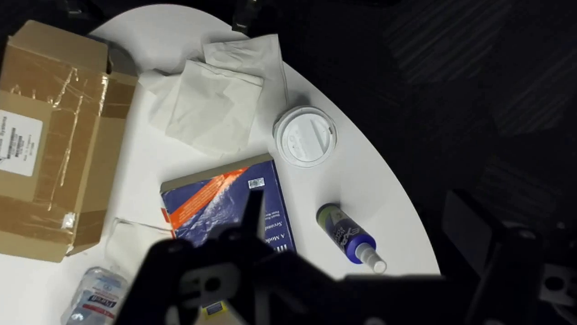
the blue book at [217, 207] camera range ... 55 cm
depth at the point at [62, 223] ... 49 cm
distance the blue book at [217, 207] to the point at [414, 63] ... 133 cm
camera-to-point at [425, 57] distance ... 156 cm
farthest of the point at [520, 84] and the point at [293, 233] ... the point at [520, 84]
